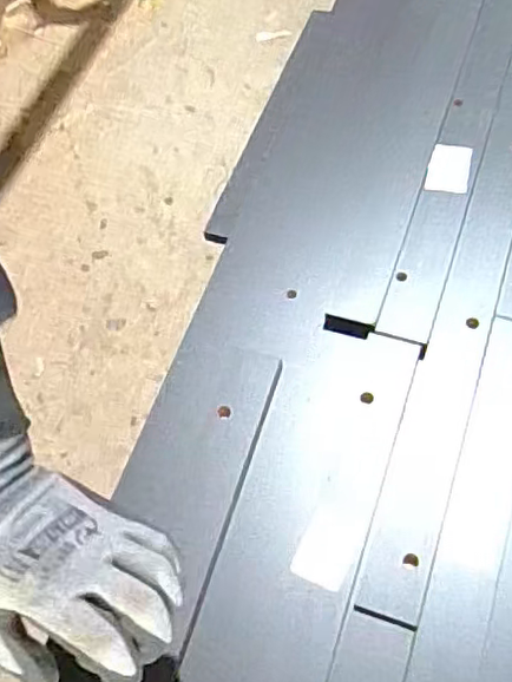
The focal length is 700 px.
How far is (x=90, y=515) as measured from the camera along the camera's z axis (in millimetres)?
415

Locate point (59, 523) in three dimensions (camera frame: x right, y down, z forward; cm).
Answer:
(-11.2, 10.4, 40.4)

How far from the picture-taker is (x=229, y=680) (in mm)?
530

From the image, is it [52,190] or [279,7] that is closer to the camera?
[52,190]

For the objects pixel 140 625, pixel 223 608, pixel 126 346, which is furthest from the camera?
pixel 126 346

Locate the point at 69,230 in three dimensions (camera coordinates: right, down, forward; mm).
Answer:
(-405, -239, 1548)

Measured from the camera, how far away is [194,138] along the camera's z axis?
64.91 inches

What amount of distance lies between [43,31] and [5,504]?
1.705m

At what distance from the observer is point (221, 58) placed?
1737 mm

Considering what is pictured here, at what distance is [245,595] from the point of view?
1.817 ft

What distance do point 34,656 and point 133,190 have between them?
50.75 inches

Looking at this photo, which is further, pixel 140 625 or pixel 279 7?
pixel 279 7

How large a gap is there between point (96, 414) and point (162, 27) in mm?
1031

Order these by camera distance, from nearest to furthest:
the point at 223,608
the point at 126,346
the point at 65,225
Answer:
the point at 223,608, the point at 126,346, the point at 65,225

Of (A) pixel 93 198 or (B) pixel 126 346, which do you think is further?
(A) pixel 93 198

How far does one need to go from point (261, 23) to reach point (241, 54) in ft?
0.401

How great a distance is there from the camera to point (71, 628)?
0.371 meters

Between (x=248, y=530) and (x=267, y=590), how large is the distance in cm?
5.0

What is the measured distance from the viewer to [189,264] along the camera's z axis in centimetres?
146.6

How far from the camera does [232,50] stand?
174.2 centimetres

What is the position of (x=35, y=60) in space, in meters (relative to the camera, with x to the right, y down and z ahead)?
(-0.549, -0.701, 1.796)

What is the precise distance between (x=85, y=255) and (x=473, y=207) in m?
1.005

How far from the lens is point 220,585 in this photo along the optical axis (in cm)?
56.1
